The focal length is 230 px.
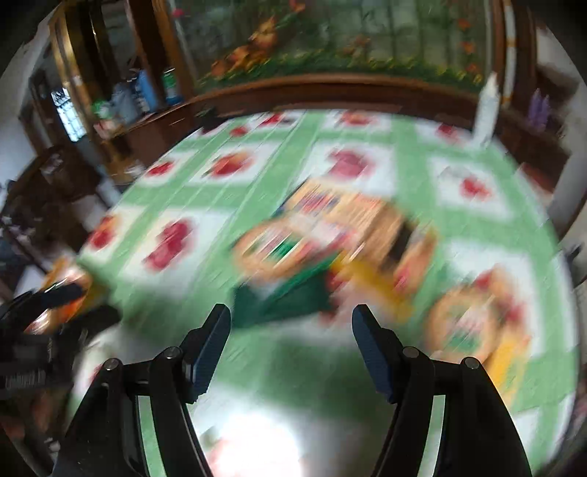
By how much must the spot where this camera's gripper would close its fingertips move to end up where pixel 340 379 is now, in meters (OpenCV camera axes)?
(0.037, 0.064, 0.020)

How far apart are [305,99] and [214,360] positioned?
3.957 ft

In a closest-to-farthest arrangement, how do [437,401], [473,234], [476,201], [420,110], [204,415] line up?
[437,401]
[204,415]
[473,234]
[476,201]
[420,110]

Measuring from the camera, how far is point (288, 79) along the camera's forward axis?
2.966 feet

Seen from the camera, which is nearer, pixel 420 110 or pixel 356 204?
pixel 356 204

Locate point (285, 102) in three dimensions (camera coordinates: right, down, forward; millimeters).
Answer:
(-30, -762, 1010)

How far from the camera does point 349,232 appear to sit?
21.0 cm

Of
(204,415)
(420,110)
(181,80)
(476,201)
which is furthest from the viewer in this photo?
(181,80)

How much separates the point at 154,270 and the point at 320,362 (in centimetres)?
22.2

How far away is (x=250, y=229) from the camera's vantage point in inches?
10.23

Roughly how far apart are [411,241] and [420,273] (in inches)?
1.16

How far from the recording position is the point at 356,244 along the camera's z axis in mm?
201

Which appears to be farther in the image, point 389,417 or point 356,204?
point 356,204

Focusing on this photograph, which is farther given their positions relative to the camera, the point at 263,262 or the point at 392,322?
the point at 263,262

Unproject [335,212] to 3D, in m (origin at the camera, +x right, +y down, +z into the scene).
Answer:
(0.045, -0.036, 0.228)

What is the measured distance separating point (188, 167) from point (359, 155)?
0.322 metres

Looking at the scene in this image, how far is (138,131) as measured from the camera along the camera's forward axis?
112.5 cm

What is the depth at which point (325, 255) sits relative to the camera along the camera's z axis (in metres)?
0.199

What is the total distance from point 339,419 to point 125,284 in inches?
11.45

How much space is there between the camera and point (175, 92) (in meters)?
1.055

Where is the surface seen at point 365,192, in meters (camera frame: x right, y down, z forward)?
(0.094, -0.071, 0.271)

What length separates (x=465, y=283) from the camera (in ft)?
0.571

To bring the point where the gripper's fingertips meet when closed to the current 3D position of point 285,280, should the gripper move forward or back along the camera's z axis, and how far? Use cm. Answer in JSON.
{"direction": "forward", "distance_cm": 7.4}

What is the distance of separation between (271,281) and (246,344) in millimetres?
62

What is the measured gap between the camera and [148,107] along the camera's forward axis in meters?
1.168

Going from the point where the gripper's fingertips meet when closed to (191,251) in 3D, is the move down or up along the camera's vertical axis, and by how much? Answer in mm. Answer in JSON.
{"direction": "up", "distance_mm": 33}

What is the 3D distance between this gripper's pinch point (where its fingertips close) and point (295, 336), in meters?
0.060
